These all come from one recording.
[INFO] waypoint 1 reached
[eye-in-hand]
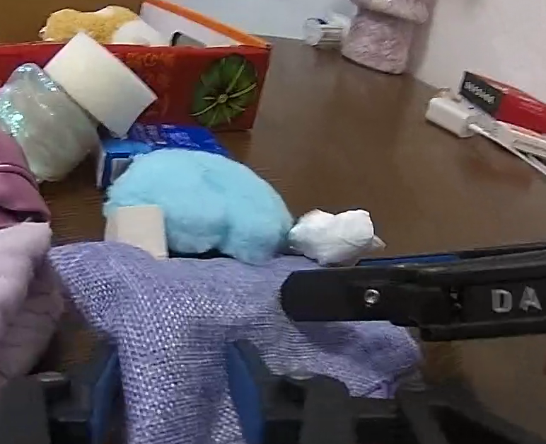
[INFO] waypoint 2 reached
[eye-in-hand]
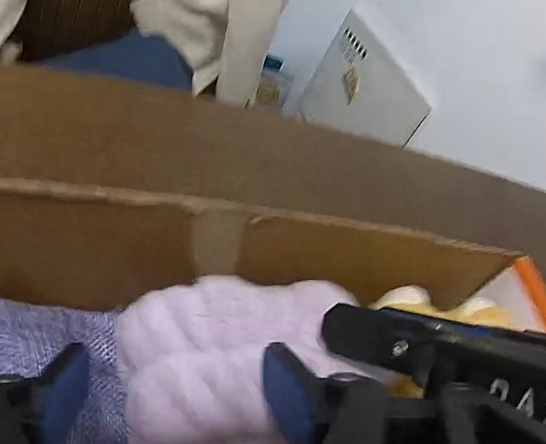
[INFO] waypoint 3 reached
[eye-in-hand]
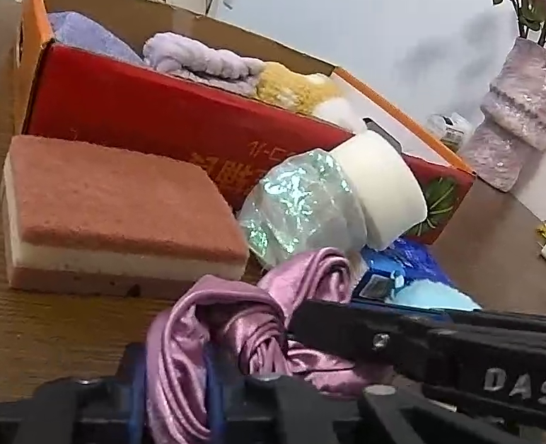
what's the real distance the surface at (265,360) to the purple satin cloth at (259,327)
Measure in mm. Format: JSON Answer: {"estimate_mm": 10}
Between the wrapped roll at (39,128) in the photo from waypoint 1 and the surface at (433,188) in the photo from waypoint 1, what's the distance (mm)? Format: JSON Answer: {"estimate_mm": 307}
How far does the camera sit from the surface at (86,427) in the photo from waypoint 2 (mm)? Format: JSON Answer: {"estimate_mm": 153}
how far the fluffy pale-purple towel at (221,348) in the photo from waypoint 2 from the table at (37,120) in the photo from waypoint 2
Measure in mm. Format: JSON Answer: {"estimate_mm": 189}
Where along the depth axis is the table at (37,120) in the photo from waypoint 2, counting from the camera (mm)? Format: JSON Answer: {"estimate_mm": 274}
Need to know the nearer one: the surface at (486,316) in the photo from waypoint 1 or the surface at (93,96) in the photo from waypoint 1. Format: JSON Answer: {"estimate": "surface at (486,316) in the photo from waypoint 1"}
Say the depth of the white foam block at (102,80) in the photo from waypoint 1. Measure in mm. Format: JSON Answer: {"estimate_mm": 258}
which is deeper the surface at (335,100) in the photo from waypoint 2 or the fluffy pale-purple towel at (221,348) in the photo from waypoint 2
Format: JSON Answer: {"estimate": "surface at (335,100) in the photo from waypoint 2"}
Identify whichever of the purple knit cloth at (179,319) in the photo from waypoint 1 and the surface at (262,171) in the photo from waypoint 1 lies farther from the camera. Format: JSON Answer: {"estimate": "surface at (262,171) in the photo from waypoint 1"}
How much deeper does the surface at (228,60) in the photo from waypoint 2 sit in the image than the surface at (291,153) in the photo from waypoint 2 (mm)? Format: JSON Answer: {"estimate_mm": 449}
